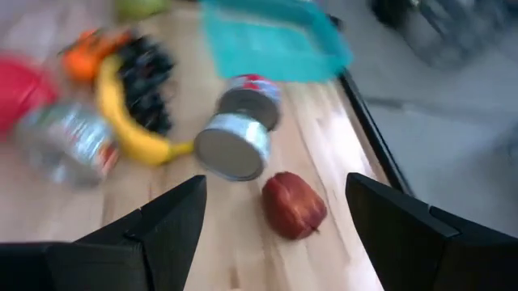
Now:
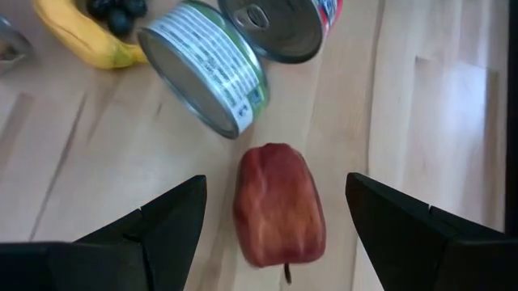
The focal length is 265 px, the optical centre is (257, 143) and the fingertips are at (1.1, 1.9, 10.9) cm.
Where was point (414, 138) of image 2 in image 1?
[335, 158]
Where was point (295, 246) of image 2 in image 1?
[315, 211]
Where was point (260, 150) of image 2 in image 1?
[275, 177]
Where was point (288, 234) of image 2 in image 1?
[310, 208]
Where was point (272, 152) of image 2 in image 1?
[281, 176]
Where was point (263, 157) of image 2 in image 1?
[278, 179]
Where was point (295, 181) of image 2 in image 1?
[299, 184]
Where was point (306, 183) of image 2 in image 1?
[304, 184]
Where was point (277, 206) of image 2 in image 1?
[298, 197]
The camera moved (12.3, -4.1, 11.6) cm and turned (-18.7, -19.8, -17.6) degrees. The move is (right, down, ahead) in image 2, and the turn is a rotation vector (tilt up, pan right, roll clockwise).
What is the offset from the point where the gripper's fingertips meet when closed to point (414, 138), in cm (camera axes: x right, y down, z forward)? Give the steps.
Match in image 1: (335, 158)
Lens distortion: small
Corrected for the turn = (335, 158) rotated by (18.7, 19.8, 17.6) degrees = (457, 110)
Parallax in x = 457 - 414 = 43 px
Pixels from centre = 457 - 257 = 200 px
Depth = (focal length * move right - pixels from centre * move ahead) / parallax = (265 * 12.3 - 200 * 11.6) / 43 = (3259.5 - 2320) / 43 = 939.5 / 43 = 21.8 cm
Right of the camera = (x - centre x) * depth / focal length = (414 - 257) * 21.8 / 265 = 12.9 cm
Down from the camera = (y - centre y) * depth / focal length = (138 - 143) * 21.8 / 265 = -0.4 cm
From the fingertips = (right, down, depth) - fingertips = (12.9, -0.4, 21.8) - (1.1, 1.9, 10.9) = (11.8, -2.3, 10.9) cm
Between the fingers? no
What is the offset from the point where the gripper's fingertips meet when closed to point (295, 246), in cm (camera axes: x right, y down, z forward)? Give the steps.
Match in image 1: (315, 211)
Lens distortion: small
Corrected for the turn = (315, 211) rotated by (18.7, 19.8, 17.6) degrees = (404, 157)
Parallax in x = 404 - 295 = 109 px
Pixels from centre = 404 - 257 = 147 px
Depth = (focal length * move right - pixels from centre * move ahead) / parallax = (265 * 12.3 - 147 * 11.6) / 109 = (3259.5 - 1705.2) / 109 = 1554.3 / 109 = 14.3 cm
Right of the camera = (x - centre x) * depth / focal length = (295 - 257) * 14.3 / 265 = 2.1 cm
Down from the camera = (y - centre y) * depth / focal length = (246 - 143) * 14.3 / 265 = 5.6 cm
From the fingertips = (right, down, depth) - fingertips = (2.1, 5.6, 14.3) - (1.1, 1.9, 10.9) = (1.0, 3.7, 3.4) cm
Between the fingers? no
